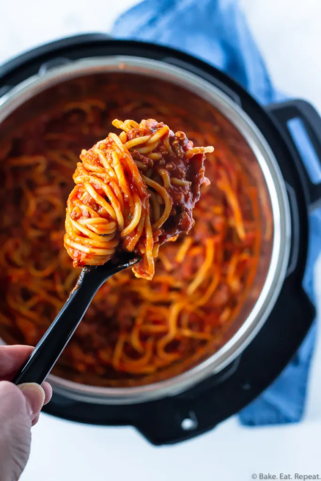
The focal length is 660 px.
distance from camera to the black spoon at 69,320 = 14.8 inches.
